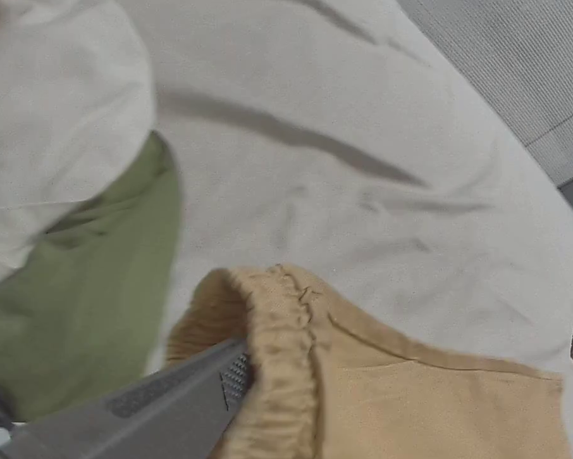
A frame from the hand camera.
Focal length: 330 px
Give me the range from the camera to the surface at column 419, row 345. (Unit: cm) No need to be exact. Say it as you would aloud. twenty-five centimetres
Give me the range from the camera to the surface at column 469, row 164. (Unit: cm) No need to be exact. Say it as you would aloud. forty-six centimetres
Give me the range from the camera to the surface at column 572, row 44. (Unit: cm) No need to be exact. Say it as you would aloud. sixty-three centimetres
